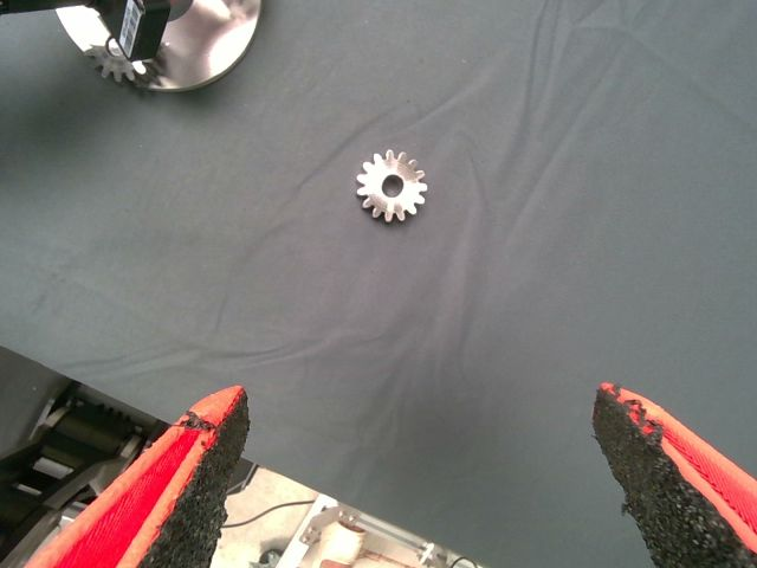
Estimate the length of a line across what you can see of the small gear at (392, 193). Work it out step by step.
True size ≈ 4.9 cm
Opposite edges: (392, 150), (392, 219)
Size in pixels = 219 − 150 = 69 px
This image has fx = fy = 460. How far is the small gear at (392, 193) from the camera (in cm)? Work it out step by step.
Distance from the camera = focal length × true size ÷ size in pixels = 460 × 4.9 ÷ 69 = 32.7 cm
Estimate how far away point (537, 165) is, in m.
0.36
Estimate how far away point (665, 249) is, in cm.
38.5
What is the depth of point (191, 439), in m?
0.08
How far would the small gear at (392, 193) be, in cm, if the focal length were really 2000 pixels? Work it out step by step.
Distance from the camera = focal length × true size ÷ size in pixels = 2000 × 4.9 ÷ 69 = 142.0 cm
